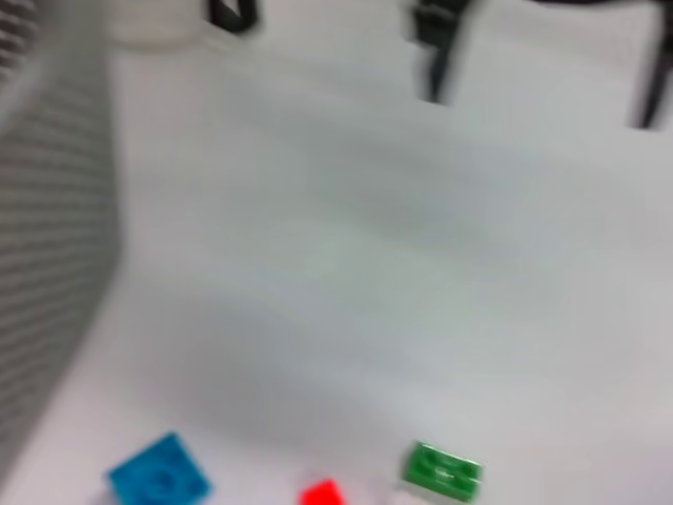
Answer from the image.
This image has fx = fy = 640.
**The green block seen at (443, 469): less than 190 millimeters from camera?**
No

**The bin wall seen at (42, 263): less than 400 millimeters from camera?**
Yes

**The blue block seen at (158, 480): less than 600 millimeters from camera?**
Yes

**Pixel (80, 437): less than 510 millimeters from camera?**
Yes

